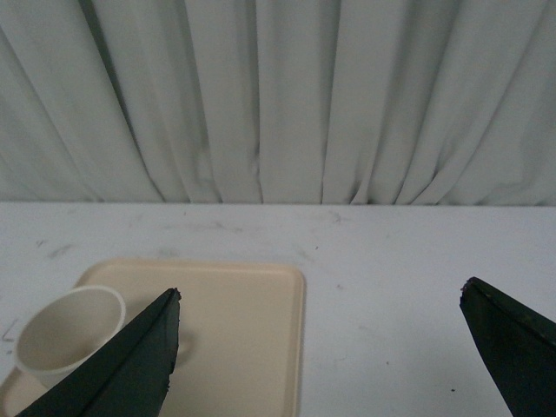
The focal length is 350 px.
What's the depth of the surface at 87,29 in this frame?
16.7 in
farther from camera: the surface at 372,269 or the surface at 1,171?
the surface at 1,171
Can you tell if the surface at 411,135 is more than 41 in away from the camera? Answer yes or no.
no
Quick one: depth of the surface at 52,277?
19.5 in
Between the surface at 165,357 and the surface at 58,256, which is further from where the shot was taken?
the surface at 58,256
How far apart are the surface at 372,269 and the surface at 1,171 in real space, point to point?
25.5 in
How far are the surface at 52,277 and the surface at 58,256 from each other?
1.8 in
